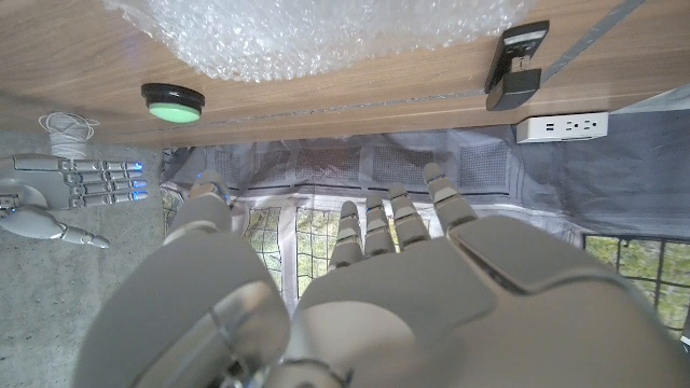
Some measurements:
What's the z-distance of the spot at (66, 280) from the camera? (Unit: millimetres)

792 mm

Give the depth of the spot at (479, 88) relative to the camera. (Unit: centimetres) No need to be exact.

37 cm

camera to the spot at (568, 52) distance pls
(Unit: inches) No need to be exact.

10 in

